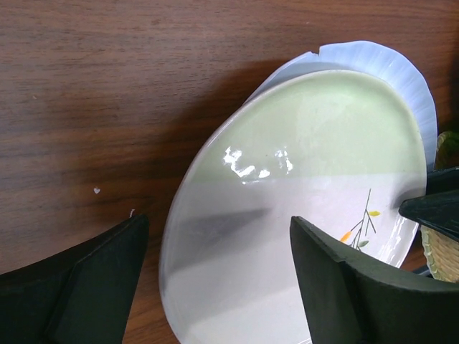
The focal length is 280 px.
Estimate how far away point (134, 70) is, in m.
0.16
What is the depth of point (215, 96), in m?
0.19
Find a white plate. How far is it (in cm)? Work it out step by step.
Pixel: (324, 148)
Edge pixels: (167, 317), (410, 110)
Size in the image = √((410 − 167)² + (317 − 110)²) = 319 px
Physical size ≈ 20.2 cm
Distance = focal length × physical size / size in the image = 280 × 20.2 / 319 = 17.7 cm
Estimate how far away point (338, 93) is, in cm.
16.2
